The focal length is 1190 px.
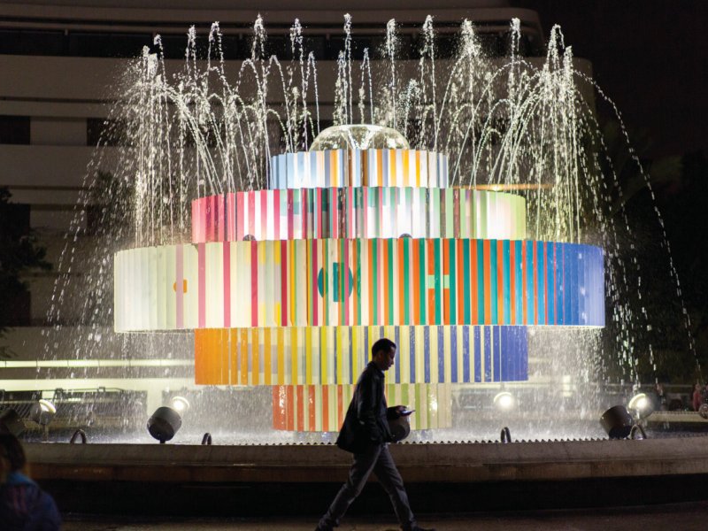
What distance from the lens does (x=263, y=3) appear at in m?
47.3

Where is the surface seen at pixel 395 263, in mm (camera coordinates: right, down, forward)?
(407, -22, 11730)

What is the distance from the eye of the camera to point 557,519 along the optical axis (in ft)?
31.3

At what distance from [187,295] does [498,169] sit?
30.4 m

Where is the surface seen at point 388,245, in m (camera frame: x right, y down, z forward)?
(0.34, -0.20, 11.75)

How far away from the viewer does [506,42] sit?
4474cm

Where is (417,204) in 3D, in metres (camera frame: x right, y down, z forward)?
(0.66, -0.64, 12.43)

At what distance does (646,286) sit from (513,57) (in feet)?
36.4

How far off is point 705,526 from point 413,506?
2292mm

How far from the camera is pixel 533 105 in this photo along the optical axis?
39.8 meters

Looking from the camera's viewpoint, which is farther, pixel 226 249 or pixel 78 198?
pixel 78 198

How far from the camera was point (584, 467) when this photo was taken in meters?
9.78

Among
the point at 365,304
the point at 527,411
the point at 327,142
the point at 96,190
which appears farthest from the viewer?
the point at 96,190

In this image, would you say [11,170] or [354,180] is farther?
[11,170]

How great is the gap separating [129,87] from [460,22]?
12.8 metres

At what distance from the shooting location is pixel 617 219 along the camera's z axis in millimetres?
35086

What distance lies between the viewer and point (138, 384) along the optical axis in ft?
130

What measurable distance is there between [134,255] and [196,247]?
101 cm

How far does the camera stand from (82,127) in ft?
145

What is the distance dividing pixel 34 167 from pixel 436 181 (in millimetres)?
32428

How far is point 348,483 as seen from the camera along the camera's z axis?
26.3ft

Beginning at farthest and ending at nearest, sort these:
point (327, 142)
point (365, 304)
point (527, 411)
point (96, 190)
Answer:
point (96, 190)
point (527, 411)
point (327, 142)
point (365, 304)
